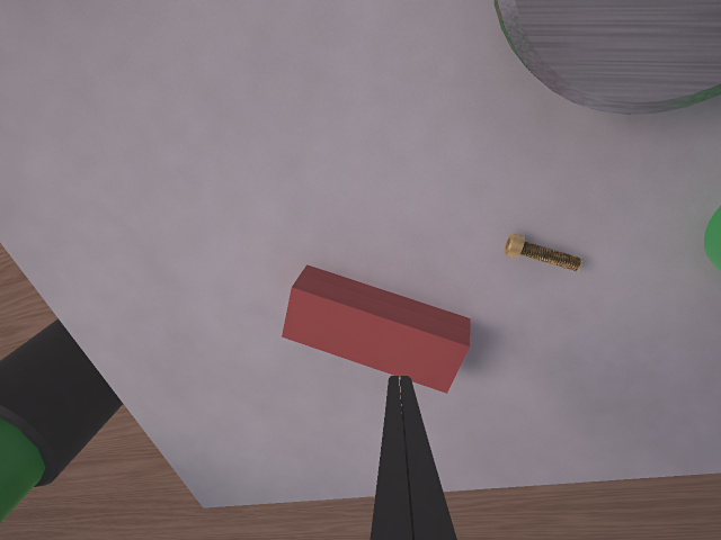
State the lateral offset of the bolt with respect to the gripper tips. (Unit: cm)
5.7 to the right
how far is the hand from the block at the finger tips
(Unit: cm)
4.2
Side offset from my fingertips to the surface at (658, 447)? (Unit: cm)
13.1 to the right
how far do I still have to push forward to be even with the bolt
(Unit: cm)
4.4
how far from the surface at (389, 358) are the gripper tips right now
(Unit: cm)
4.6
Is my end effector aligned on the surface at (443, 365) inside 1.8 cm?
nope
